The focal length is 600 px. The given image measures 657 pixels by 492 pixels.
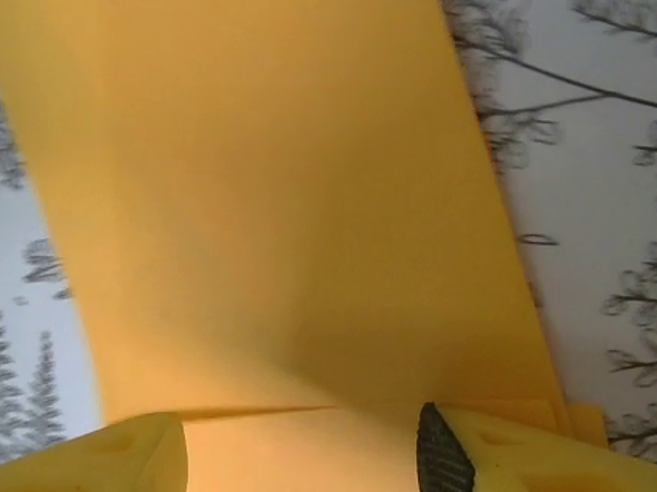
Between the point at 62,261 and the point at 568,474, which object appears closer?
the point at 568,474

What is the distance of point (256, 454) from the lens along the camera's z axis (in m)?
0.116

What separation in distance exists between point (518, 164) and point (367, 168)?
0.072 ft

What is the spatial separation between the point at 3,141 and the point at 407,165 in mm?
95

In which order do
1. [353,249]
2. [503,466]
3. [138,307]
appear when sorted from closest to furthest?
[503,466]
[353,249]
[138,307]

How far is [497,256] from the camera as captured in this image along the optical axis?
3.41 inches

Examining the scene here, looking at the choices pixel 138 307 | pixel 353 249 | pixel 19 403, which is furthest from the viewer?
pixel 19 403

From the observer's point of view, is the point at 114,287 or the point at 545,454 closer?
the point at 545,454

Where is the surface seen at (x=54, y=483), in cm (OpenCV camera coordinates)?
(-3.2, 2.8, 7.0)

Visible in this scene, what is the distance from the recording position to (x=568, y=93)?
7.9 centimetres

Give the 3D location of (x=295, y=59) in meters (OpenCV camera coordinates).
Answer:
(-0.005, -0.029, 0.093)

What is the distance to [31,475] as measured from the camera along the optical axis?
7.0 centimetres

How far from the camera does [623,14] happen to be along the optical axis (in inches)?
2.90

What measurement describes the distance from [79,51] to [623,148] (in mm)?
96

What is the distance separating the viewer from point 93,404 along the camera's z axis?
0.446ft

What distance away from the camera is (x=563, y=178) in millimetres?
81

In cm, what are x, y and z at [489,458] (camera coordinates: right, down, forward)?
(1.9, 2.5, 7.5)

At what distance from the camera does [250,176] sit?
0.333ft

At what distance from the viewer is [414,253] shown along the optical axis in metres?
0.092

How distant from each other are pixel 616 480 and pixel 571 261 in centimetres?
2.8

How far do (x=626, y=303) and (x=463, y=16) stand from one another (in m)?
0.044

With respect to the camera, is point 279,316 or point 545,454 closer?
point 545,454
